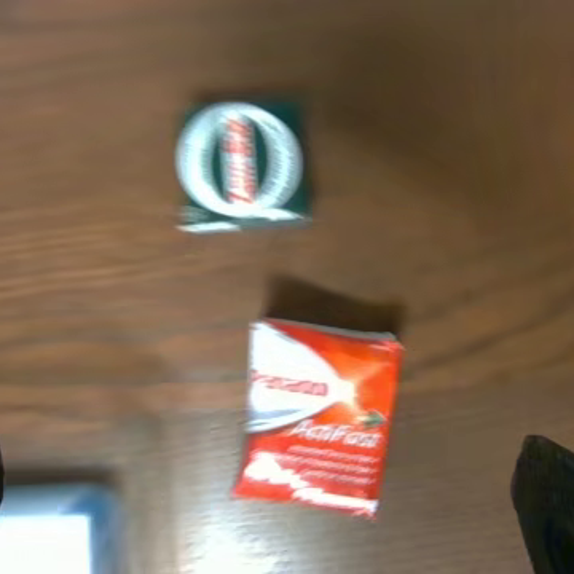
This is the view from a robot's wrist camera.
<question>What direction, left or right, puts the gripper in line with the packet at pixel (322, 367)?</question>
<answer>right</answer>
<question>How far in front of the end effector tip, along its axis, is the packet at pixel (322, 367), in centimeters? Digits only.</question>
<answer>12.9</answer>
